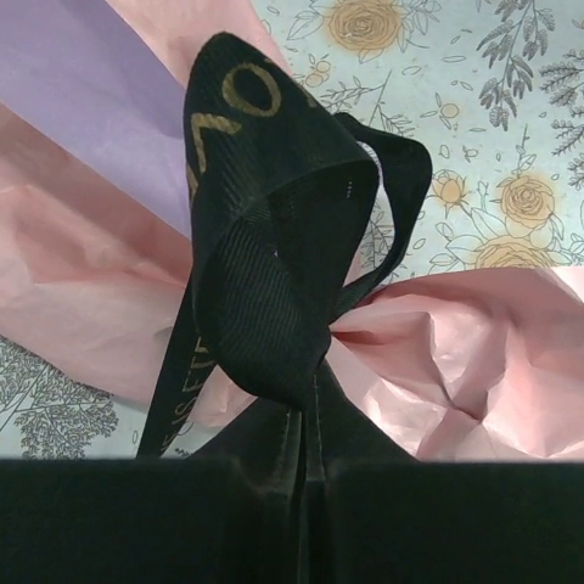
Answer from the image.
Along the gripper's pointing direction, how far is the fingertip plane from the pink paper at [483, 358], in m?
about 0.011 m
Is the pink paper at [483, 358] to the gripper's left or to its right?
right
